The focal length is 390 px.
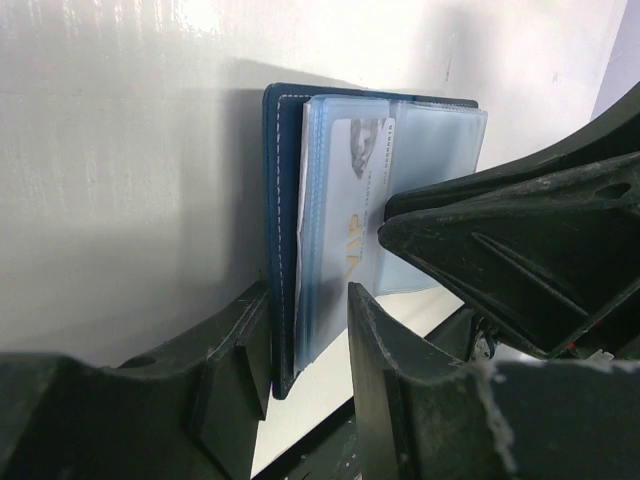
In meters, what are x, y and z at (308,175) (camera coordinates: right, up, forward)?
(-0.005, 0.021, 0.118)

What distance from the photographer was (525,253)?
0.14 meters

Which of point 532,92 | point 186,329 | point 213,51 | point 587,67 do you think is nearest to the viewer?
point 213,51

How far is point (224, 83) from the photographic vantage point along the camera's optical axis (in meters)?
0.11

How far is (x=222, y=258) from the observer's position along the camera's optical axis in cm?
13.0

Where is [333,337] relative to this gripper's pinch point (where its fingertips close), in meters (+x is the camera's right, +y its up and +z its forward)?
(0.008, -0.023, 0.013)

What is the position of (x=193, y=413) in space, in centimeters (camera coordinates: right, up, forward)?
(-1.8, -2.3, 5.4)

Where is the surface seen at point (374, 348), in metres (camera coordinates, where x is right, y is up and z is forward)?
(0.011, -0.022, 0.083)

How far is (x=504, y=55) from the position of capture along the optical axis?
0.859 feet

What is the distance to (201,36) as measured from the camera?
102 mm

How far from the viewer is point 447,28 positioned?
196 millimetres

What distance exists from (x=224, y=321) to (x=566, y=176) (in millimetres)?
126

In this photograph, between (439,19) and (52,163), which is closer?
(52,163)

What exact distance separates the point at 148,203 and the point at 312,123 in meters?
0.05

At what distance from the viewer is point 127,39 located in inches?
3.51

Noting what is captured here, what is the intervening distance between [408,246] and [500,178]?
0.157ft

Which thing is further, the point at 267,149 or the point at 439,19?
the point at 439,19

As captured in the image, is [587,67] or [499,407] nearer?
[499,407]

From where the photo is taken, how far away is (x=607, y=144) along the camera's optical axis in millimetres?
146

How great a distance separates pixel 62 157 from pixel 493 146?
289 millimetres

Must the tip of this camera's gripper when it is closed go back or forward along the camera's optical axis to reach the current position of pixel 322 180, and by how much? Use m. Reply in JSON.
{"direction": "back", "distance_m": 0.024}

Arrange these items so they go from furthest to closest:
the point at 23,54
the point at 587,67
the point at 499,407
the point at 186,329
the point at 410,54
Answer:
1. the point at 587,67
2. the point at 410,54
3. the point at 186,329
4. the point at 23,54
5. the point at 499,407

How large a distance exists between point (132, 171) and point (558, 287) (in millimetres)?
147

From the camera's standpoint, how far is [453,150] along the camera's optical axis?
193mm

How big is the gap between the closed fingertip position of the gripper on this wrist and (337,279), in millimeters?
11

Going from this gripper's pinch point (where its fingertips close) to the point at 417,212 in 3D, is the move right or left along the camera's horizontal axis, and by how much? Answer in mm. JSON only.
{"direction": "right", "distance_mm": 41}

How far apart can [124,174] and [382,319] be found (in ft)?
0.25
